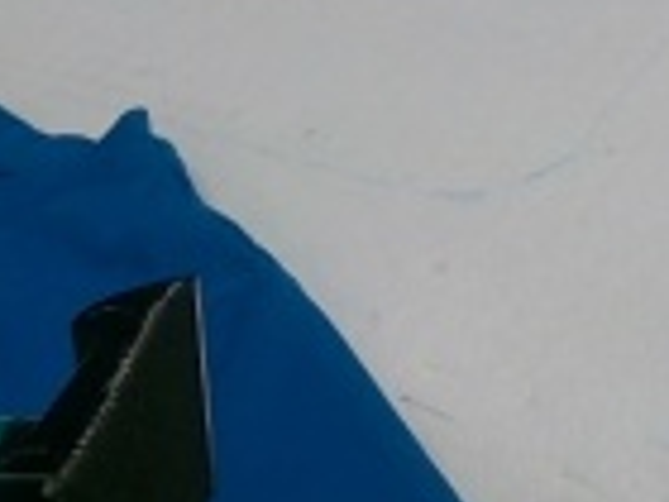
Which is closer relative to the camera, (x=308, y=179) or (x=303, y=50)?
(x=308, y=179)

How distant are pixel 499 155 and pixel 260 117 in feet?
0.25

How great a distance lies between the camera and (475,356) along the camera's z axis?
22.7 cm

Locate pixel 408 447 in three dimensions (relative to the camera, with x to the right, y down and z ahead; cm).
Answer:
(1.5, 3.8, 20.1)

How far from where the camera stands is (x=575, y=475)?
0.20 meters

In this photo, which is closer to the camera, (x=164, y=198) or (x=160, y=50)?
(x=164, y=198)

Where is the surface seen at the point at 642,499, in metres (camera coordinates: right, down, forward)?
(0.058, 0.047, 0.189)

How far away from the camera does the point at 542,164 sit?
0.28 m

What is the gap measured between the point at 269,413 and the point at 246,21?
195mm

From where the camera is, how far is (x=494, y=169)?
27.9 centimetres

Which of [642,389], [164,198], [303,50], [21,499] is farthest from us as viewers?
[303,50]

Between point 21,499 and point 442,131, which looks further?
point 442,131

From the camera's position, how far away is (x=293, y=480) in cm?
20.0

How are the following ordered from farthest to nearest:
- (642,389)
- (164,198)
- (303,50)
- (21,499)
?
1. (303,50)
2. (164,198)
3. (642,389)
4. (21,499)

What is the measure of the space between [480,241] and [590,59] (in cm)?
8.9

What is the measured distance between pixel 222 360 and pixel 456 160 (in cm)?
9.4

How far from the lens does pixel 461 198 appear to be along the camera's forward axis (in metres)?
0.27

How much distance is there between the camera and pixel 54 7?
0.41 m

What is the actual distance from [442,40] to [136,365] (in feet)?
0.87

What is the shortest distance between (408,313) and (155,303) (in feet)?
0.48

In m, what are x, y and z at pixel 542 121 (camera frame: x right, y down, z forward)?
(0.058, -0.036, 0.293)

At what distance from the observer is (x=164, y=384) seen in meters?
0.10

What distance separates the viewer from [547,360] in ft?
0.73
